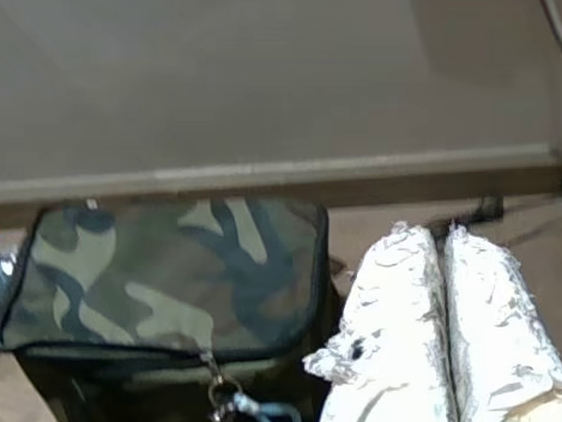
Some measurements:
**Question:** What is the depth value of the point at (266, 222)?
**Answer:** 80.4 cm

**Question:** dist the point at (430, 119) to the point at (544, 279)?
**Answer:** 23.5 cm

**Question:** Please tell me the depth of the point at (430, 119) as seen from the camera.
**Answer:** 93.5 cm

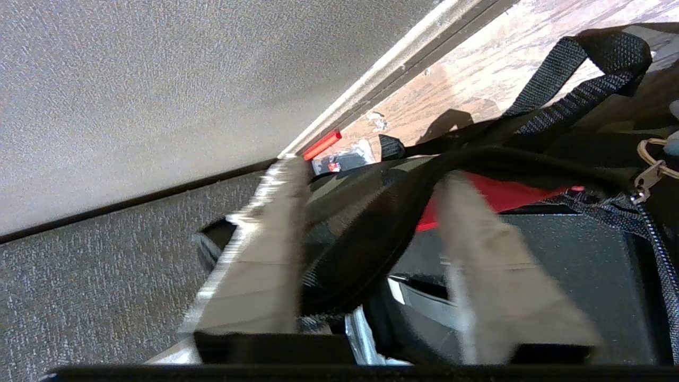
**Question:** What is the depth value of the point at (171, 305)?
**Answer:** 59.6 cm

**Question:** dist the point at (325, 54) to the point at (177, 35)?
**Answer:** 14.0 cm

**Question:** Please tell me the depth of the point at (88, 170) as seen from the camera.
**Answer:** 37.5 cm

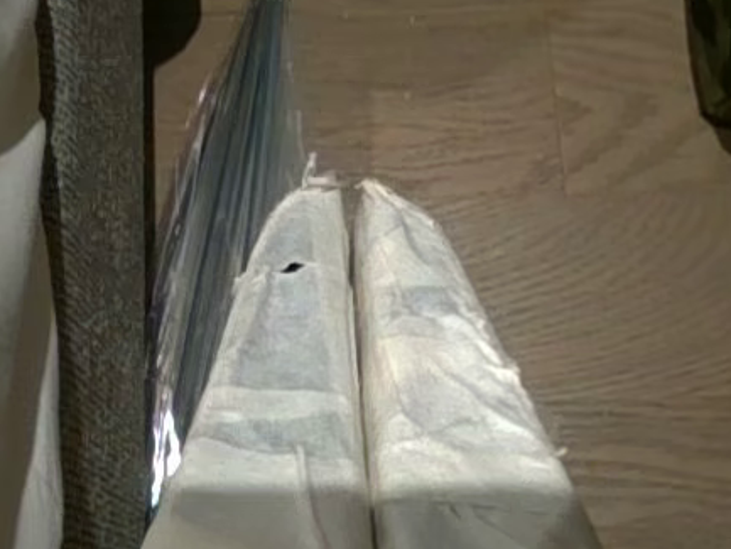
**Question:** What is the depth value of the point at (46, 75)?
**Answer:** 37.7 cm

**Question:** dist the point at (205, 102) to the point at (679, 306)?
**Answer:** 32.3 cm

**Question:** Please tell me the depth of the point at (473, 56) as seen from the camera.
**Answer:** 72.8 cm

